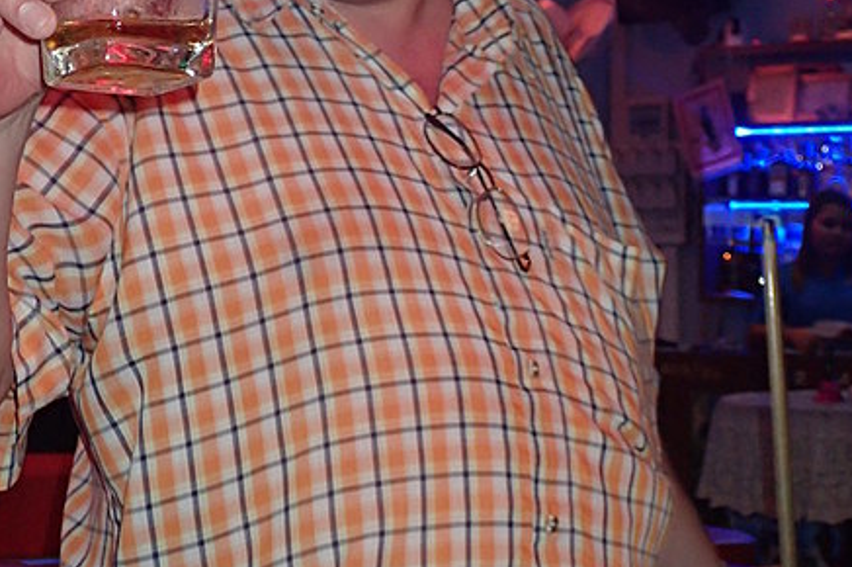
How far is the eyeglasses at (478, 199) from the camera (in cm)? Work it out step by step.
Edges: (430, 111), (528, 273)
Physical span ~ 12.5 cm
Span in the image = sqrt((528 - 430)**2 + (273 - 111)**2) = 189 px
Focal length ~ 1940 px
Depth = focal length * physical span / span in the image = 1940 * 12.5 / 189 = 128.3 cm
